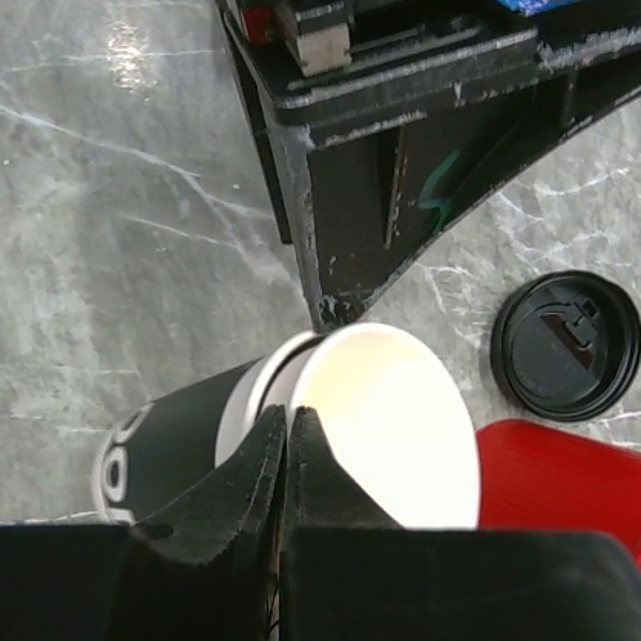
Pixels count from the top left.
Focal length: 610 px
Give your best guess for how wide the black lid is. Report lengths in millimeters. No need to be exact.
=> About 95 mm
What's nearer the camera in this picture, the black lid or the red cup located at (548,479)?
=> The red cup
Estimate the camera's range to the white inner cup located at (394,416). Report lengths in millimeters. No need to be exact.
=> About 207 mm
